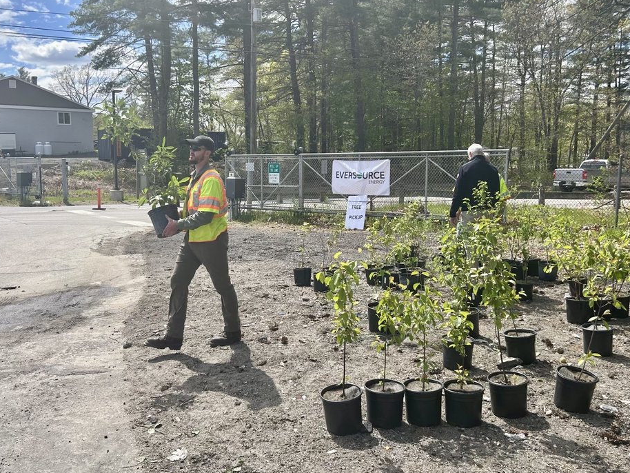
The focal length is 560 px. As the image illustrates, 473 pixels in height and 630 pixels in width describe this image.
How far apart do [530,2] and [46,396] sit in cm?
947

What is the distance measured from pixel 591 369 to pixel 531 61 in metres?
34.0

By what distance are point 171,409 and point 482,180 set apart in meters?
4.78

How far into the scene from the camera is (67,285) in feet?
27.7

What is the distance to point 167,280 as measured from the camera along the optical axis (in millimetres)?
8574

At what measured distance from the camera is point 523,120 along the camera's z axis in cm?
3678

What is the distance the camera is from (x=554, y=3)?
309 inches

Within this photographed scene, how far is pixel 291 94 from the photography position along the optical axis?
3731 centimetres

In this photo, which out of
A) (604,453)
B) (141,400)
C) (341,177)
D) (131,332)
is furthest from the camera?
(341,177)

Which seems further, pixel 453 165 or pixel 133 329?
pixel 453 165

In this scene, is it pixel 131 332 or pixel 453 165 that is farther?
pixel 453 165

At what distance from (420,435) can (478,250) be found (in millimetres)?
1404

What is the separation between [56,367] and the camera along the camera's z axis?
5.02 meters

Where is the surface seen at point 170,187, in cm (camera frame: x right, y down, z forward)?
(-151, -51, 578)

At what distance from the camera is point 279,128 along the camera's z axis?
3899 centimetres

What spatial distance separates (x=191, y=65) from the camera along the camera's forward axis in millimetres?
34722

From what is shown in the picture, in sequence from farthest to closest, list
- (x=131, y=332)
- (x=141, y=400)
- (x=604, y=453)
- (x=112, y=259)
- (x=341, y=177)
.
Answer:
1. (x=341, y=177)
2. (x=112, y=259)
3. (x=131, y=332)
4. (x=141, y=400)
5. (x=604, y=453)

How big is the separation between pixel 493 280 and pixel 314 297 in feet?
12.5

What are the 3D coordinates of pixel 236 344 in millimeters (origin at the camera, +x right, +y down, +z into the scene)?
(-780, 1062, 5490)

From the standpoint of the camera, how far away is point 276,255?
34.7ft

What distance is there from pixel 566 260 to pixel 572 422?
86.9 inches

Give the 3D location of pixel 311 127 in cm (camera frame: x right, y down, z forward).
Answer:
(-21, -717, 3651)

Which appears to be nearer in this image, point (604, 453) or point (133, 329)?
point (604, 453)
